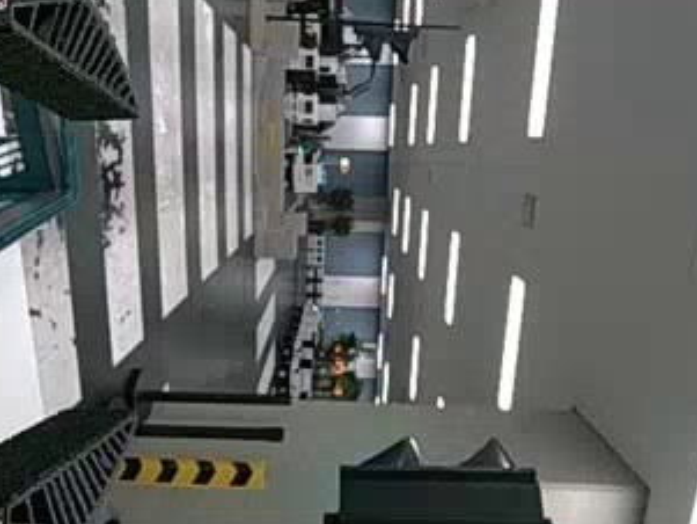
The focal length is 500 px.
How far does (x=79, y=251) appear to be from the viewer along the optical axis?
215.3 cm

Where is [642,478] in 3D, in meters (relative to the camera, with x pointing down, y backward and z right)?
(1.089, -2.560, 1.473)

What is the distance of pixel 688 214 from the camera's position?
2.293 m

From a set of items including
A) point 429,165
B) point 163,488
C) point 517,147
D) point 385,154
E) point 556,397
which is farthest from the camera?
point 385,154

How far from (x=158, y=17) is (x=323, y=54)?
6.840m

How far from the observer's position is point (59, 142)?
40.8cm

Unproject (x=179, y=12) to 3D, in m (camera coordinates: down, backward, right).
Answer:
(-1.674, -3.311, -1.136)

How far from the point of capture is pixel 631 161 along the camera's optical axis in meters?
2.768

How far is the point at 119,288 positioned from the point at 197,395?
0.752 metres

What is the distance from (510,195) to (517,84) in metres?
0.998

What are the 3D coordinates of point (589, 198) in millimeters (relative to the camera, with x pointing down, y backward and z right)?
(-400, -3204, 1504)

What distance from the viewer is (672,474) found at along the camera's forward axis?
2.336 m

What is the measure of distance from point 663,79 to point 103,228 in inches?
111.17

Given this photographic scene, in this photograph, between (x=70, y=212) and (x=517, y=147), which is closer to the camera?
(x=70, y=212)

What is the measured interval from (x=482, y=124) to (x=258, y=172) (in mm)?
2909

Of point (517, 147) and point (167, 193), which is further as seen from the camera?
point (517, 147)

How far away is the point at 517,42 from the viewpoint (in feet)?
15.166

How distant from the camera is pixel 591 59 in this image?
3.233 metres

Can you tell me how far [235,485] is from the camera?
246.2cm

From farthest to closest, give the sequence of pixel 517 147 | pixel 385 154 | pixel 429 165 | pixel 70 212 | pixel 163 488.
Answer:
pixel 385 154, pixel 429 165, pixel 517 147, pixel 163 488, pixel 70 212

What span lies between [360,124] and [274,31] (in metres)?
7.732

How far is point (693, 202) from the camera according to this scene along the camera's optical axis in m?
2.274
